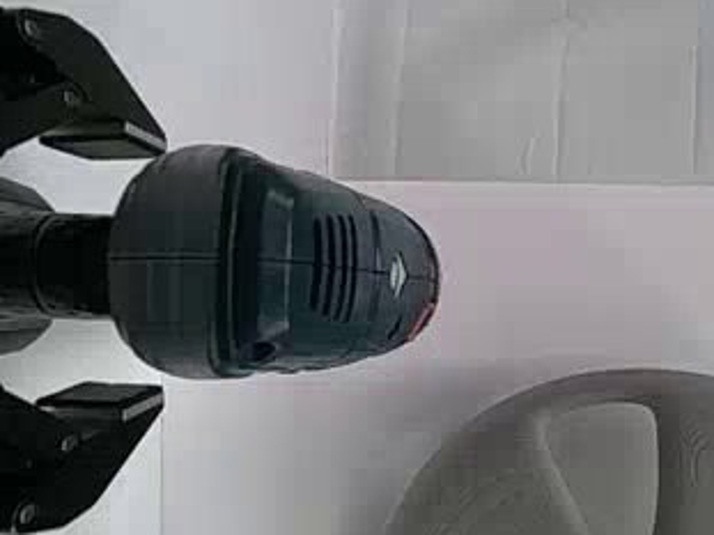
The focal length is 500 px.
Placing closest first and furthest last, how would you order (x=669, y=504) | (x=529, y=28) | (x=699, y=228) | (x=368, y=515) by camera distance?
(x=669, y=504), (x=699, y=228), (x=368, y=515), (x=529, y=28)

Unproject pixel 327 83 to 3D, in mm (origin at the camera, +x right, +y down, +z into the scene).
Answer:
(-50, -312, 845)

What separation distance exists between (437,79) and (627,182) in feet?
1.241

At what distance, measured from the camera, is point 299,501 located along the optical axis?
1.059ft

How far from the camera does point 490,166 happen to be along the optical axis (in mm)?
867

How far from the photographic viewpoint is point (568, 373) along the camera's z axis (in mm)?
299

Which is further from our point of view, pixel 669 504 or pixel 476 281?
pixel 476 281

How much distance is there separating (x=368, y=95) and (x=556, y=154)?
349mm

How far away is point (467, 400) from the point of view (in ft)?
1.011

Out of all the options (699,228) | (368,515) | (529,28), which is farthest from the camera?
(529,28)

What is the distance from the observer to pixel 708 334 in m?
0.287

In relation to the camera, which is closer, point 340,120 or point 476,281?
point 476,281

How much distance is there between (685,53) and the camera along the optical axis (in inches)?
32.52

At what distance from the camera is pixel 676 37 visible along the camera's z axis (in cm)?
82.8

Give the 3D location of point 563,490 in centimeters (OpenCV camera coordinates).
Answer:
(9.8, 10.6, 23.0)

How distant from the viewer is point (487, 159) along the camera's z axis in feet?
2.847

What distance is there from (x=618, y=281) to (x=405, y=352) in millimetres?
137

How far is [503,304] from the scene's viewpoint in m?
0.304

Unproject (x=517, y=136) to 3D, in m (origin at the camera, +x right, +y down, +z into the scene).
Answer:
(0.283, -0.230, 0.862)

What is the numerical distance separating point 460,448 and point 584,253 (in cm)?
14.1

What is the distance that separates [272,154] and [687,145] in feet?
2.349

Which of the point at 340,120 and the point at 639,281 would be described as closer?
the point at 639,281

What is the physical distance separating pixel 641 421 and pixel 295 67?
57.4 centimetres
